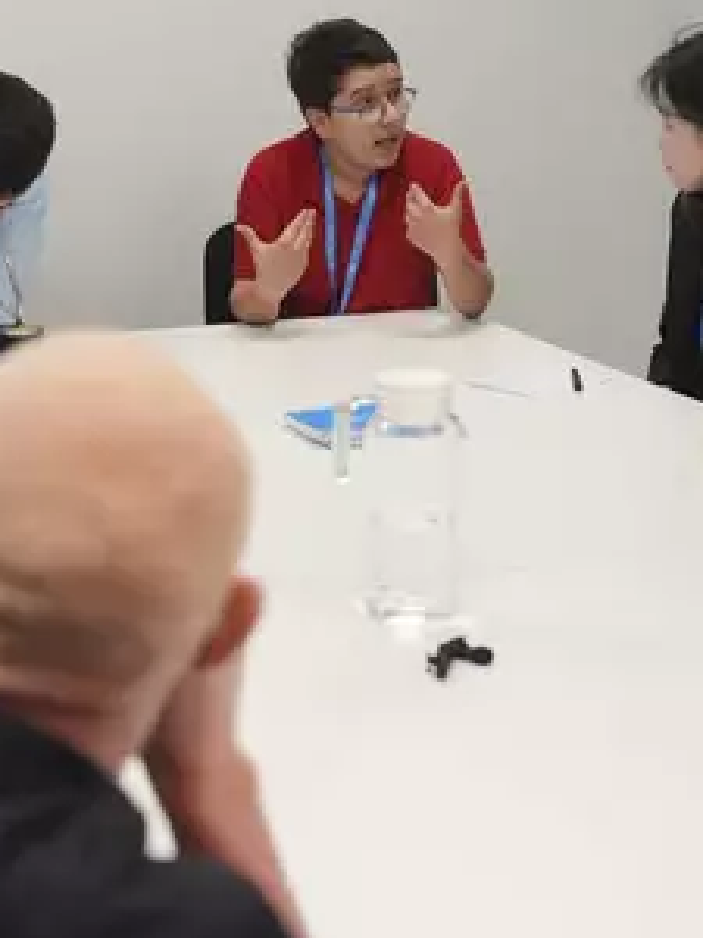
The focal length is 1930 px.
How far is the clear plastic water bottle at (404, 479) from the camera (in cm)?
217.6
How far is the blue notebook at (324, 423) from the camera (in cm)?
272.9
